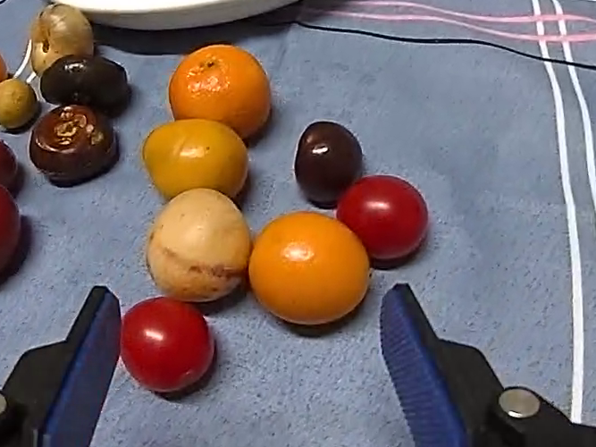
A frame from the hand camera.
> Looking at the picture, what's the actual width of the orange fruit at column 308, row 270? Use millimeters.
roughly 38 mm
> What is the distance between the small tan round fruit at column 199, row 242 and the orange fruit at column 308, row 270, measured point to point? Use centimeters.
It comes to 3.6 cm.
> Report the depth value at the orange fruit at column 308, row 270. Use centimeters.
Its depth is about 16.6 cm.
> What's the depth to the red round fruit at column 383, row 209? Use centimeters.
About 18.5 cm.
